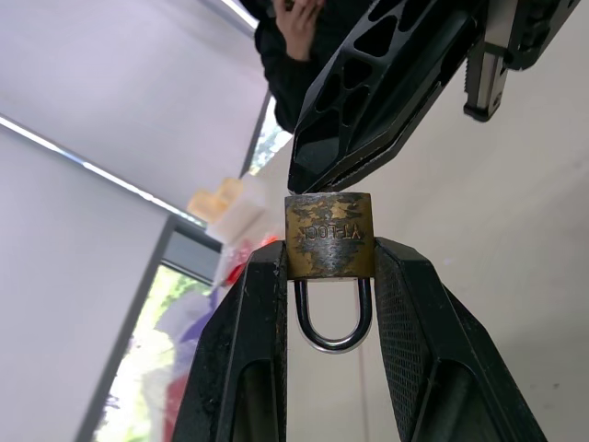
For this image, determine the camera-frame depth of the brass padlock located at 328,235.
Approximately 99mm
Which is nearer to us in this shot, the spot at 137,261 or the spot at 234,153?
The spot at 137,261
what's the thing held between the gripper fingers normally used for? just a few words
locking things shut
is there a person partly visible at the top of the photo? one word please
yes
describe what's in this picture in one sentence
a black gripper is holding a worn brass padlock over a pale surface, with another black mechanical part, a partly visible person and some blurry colourful items in the background.
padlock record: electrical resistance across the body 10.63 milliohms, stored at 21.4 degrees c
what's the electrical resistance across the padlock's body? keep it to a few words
10.63 milliohms
